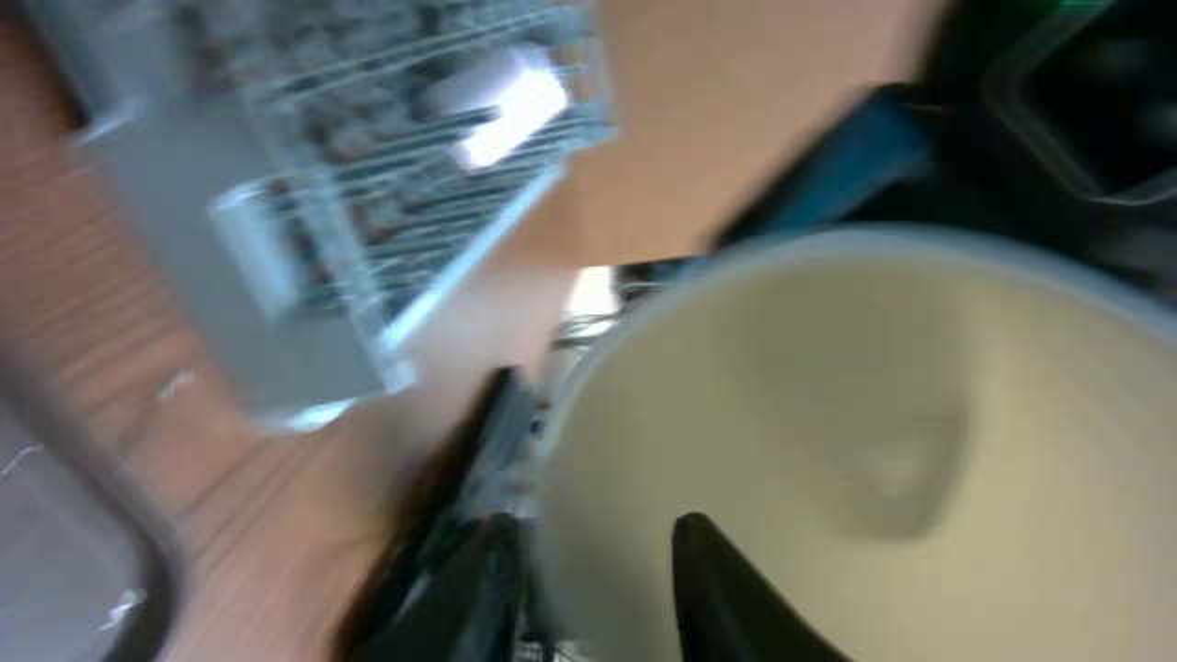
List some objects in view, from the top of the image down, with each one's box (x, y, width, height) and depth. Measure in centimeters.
- gray metal dish rack: [221, 2, 391, 351]; 41.4 cm
- white object: [423, 44, 147, 127]; 43.8 cm
- gray sink: [0, 357, 178, 305]; 23.8 cm

